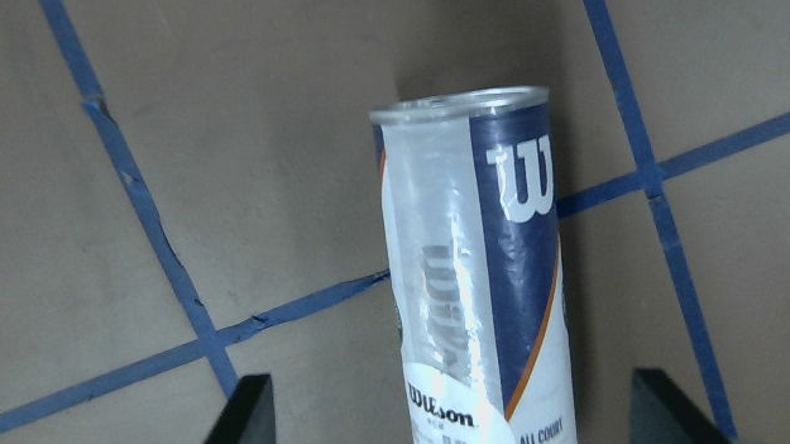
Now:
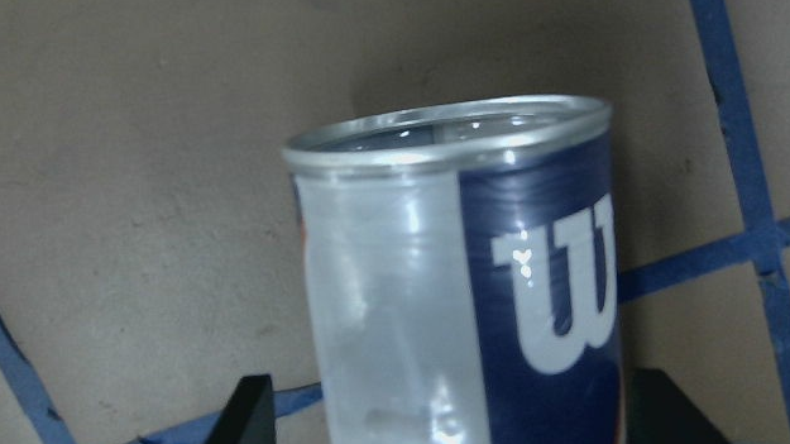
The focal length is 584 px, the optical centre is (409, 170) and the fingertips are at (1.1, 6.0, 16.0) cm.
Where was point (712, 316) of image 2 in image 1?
[621, 226]
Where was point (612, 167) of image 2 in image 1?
[550, 124]
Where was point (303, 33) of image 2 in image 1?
[358, 56]
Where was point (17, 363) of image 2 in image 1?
[175, 268]
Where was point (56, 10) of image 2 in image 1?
[207, 46]
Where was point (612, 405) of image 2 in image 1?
[552, 247]
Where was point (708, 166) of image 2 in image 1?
[611, 130]
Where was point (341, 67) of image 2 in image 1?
[382, 75]
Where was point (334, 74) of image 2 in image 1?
[378, 79]
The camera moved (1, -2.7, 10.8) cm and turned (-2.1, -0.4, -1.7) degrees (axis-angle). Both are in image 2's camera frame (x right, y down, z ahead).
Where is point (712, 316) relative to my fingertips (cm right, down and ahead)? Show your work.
Match in image 1: (621, 226)
Lens distortion: small
Corrected for the turn = (621, 226) rotated by (2.1, 0.4, 1.7) degrees = (624, 211)
Parallax in y = 211 - 316 = -105 px
Pixels from centre = 211 - 170 = 41 px
Depth = (focal length * move down - pixels from centre * move ahead) / parallax = (584 * (-2.7) - 41 * 10.8) / (-105) = (-1576.8 - 442.8) / (-105) = -2019.6 / (-105) = 19.2 cm
Right of the camera = (x - centre x) * depth / focal length = (712 - 409) * 19.2 / 584 = 10.0 cm
Down from the camera = (y - centre y) * depth / focal length = (316 - 170) * 19.2 / 584 = 4.8 cm
Offset = (right, down, depth) - fingertips = (10.0, 4.8, 19.2) - (1.1, 6.0, 16.0) = (8.9, -1.2, 3.2) cm
Would closing now pinch that exact spot? no
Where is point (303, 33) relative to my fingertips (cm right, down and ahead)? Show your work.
Match in image 1: (358, 56)
Lens distortion: small
Corrected for the turn = (358, 56) rotated by (2.1, 0.4, 1.7) degrees = (365, 32)
Parallax in x = 365 - 303 = 62 px
Pixels from centre = 365 - 409 = -44 px
Depth = (focal length * move right - pixels from centre * move ahead) / parallax = (584 * 1 - (-44) * 10.8) / 62 = (584 - (-475.2)) / 62 = 1059.2 / 62 = 17.1 cm
Right of the camera = (x - centre x) * depth / focal length = (303 - 409) * 17.1 / 584 = -3.1 cm
Down from the camera = (y - centre y) * depth / focal length = (33 - 170) * 17.1 / 584 = -4.0 cm
Offset = (right, down, depth) - fingertips = (-3.1, -4.0, 17.1) - (1.1, 6.0, 16.0) = (-4.2, -10.0, 1.1) cm
Would closing now pinch that exact spot? no
